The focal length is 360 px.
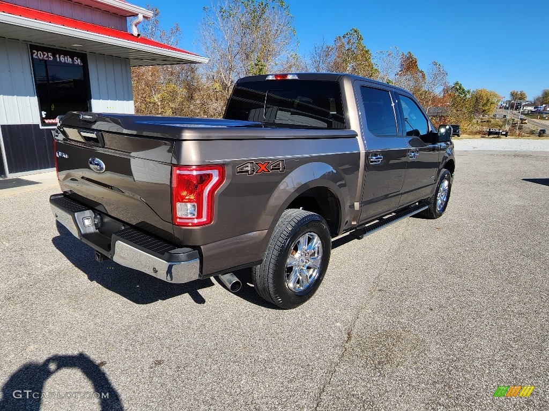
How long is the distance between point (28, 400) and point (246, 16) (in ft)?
76.0

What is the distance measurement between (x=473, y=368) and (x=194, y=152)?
2323 millimetres

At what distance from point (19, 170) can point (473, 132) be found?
1854 inches

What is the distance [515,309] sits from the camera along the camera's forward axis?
10.6 feet

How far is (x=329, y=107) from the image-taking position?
11.9 feet

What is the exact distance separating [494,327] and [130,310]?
2990 mm

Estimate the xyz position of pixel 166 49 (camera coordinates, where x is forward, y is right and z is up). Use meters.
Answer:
(9.94, -2.95, 4.27)

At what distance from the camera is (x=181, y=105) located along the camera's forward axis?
63.7 ft

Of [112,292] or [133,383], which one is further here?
[112,292]

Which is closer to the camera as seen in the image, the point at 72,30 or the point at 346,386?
the point at 346,386

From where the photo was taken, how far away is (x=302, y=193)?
3.06 meters

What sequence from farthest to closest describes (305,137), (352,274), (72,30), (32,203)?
(72,30) → (32,203) → (352,274) → (305,137)

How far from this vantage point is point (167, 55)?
33.1ft

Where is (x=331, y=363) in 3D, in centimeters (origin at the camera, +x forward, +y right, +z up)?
(249, 39, -108)

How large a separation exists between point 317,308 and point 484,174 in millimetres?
10433

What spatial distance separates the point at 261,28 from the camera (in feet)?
72.5

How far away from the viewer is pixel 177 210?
2.25 metres

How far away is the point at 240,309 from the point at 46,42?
879 cm

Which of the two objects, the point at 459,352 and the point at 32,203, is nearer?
the point at 459,352

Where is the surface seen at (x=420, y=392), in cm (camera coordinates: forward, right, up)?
(224, 90, -115)

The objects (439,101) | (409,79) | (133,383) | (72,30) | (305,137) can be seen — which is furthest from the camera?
(439,101)

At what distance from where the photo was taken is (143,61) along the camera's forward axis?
37.6 feet

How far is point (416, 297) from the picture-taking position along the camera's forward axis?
342cm
